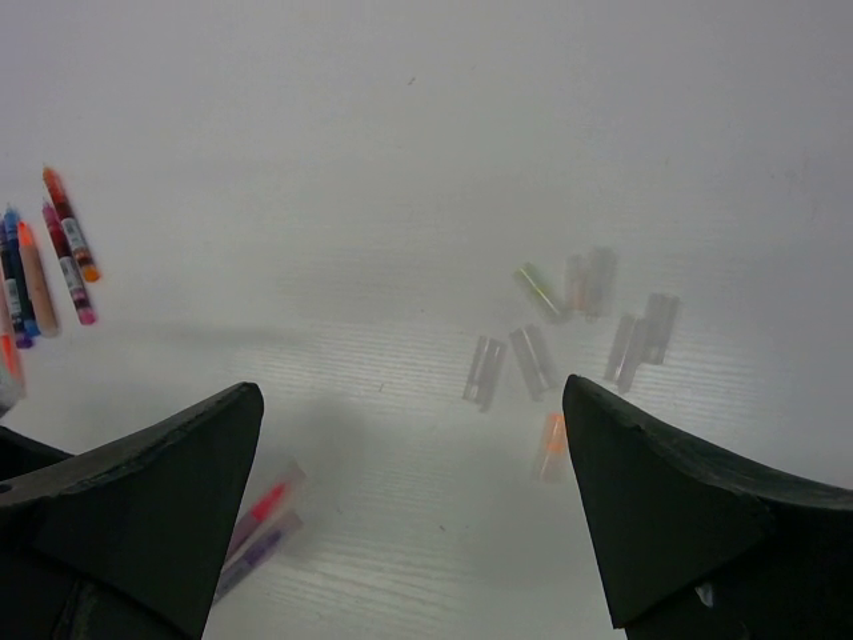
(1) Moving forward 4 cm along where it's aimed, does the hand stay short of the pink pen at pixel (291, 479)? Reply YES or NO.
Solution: YES
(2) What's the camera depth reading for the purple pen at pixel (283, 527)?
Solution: 33.1 cm
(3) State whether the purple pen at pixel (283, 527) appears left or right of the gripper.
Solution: Left
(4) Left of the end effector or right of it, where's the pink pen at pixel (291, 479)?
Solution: Left
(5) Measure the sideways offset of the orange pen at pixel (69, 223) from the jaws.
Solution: 28.0 cm to the left
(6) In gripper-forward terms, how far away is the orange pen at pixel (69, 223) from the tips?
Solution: 24.9 cm
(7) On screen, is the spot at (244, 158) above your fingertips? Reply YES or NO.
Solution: YES
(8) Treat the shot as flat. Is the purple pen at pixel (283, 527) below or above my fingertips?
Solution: Below
